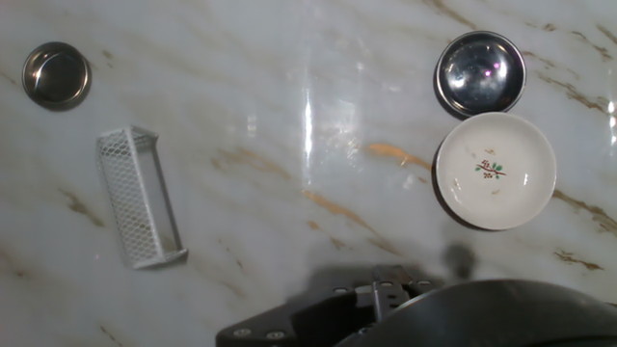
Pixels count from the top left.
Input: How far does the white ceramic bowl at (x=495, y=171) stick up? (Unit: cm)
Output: 1.9 cm
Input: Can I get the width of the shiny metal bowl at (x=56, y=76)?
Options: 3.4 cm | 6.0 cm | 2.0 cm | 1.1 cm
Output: 6.0 cm
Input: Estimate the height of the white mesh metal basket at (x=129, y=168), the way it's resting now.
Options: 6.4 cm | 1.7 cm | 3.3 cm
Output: 6.4 cm
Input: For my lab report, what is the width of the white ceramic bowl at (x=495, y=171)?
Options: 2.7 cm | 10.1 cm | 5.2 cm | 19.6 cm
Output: 10.1 cm
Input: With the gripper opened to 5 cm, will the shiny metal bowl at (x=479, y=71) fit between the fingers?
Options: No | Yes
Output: No
